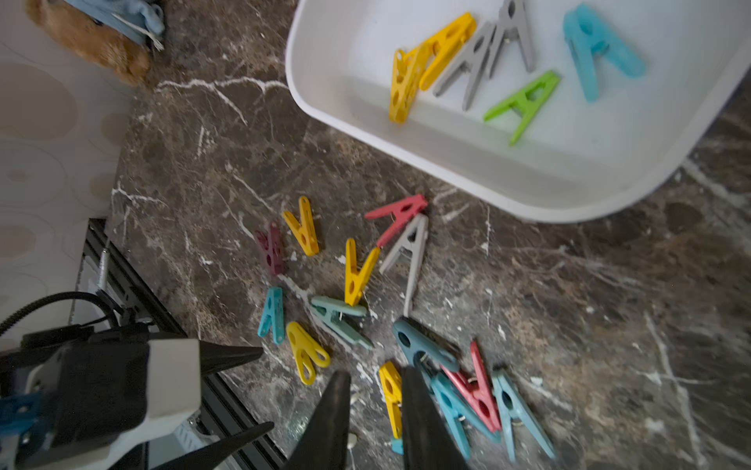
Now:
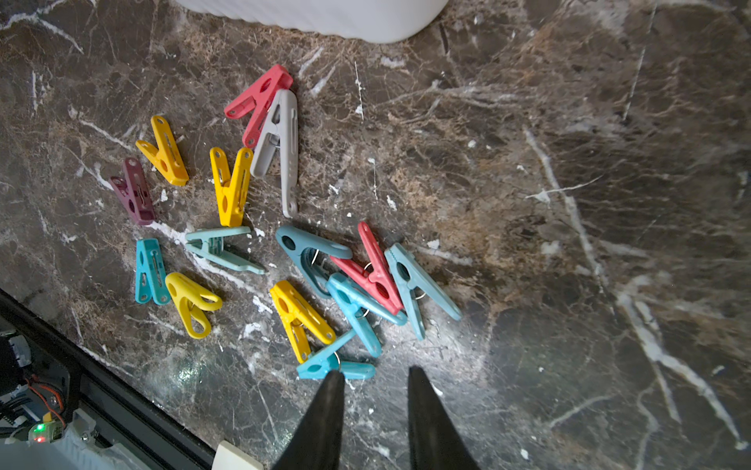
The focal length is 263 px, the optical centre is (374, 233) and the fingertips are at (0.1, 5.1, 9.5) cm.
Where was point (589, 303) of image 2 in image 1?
out of view
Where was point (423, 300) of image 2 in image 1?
[518, 426]
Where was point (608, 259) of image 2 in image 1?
[714, 456]
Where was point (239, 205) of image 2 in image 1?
[362, 289]
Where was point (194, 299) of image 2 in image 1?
[311, 353]
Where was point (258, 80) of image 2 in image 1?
[400, 200]
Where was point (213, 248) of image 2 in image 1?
[334, 318]
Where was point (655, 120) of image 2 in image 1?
out of view
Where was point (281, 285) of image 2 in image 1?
[388, 368]
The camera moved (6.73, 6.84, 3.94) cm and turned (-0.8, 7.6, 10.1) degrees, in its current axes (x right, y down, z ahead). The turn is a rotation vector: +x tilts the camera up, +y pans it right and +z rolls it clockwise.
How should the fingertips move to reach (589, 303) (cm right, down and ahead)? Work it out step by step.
In image 1: out of view, so can't triangulate
Estimated depth ≈ 13.8 cm
Right of the camera ≈ 11.3 cm
Down from the camera ≈ 3.4 cm
From the fingertips = (right, down, depth) - fingertips = (11.3, 3.4, 13.8) - (0.1, 5.1, 9.5) = (11.2, -1.7, 4.3) cm
Is that point where the fingertips would close? no
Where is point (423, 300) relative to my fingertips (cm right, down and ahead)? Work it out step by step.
In image 1: (518, 426)
Lens distortion: small, but non-square pixels can throw off triangulation
Estimated depth ≈ 16.6 cm
Right of the camera ≈ 3.1 cm
Down from the camera ≈ 4.0 cm
From the fingertips = (right, down, depth) - fingertips = (3.1, 4.0, 16.6) - (0.1, 5.1, 9.5) = (3.0, -1.1, 7.1) cm
Is that point where the fingertips would close? no
